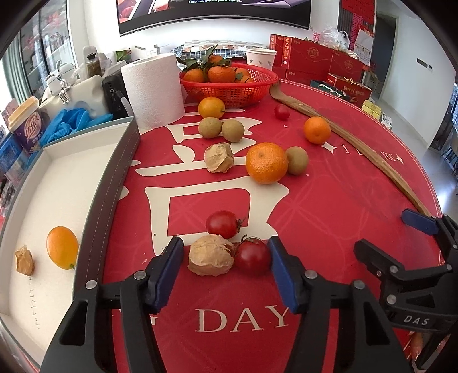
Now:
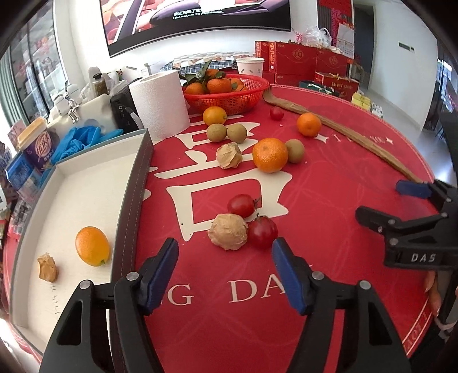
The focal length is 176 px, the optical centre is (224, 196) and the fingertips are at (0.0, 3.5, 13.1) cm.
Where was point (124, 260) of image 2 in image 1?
[89, 268]
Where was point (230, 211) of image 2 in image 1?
[208, 230]
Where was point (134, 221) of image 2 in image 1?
[104, 224]
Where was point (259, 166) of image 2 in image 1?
[252, 175]
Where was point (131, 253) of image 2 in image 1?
[99, 260]
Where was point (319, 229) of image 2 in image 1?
[310, 259]
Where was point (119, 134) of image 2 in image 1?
[108, 119]
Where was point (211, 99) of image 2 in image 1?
[210, 89]
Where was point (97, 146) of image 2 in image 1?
[84, 132]
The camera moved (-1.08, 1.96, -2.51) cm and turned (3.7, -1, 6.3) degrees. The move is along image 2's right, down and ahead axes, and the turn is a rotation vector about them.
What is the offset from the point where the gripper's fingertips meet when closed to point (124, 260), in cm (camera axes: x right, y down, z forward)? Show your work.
Same point in image 1: (89, 268)
Lens distortion: too large to triangulate
Depth ≈ 11.2 cm
Right of the camera ≈ -7.6 cm
Down from the camera ≈ 4.9 cm
Offset = (right, down, depth) - fingertips = (-7.6, 4.9, 11.2) - (0.0, 3.5, 13.1) = (-7.6, 1.4, -1.9) cm
Would the fingertips close on that exact spot? no
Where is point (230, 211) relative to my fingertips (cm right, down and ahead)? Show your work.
Same point in image 1: (208, 230)
Lens distortion: small
Without the rotation = (208, 230) rotated by (-3.7, 1, -6.3) degrees = (215, 243)
Shift in y = 243 - 211 = 32 px
Pixels from centre = 243 - 196 = 47 px
Depth = (focal length × move down - pixels from centre × move ahead) / shift = (176 × 1.96 - 47 × (-2.51)) / 32 = (344.96 - (-117.97)) / 32 = 462.93 / 32 = 14.5 cm
Right of the camera = (x - centre x) × depth / focal length = (230 - 224) × 14.5 / 176 = 0.5 cm
Down from the camera = (y - centre y) × depth / focal length = (211 - 196) × 14.5 / 176 = 1.2 cm
Offset = (right, down, depth) - fingertips = (0.5, 1.2, 14.5) - (0.0, 3.5, 13.1) = (0.5, -2.3, 1.4) cm
Would the fingertips close on that exact spot? no
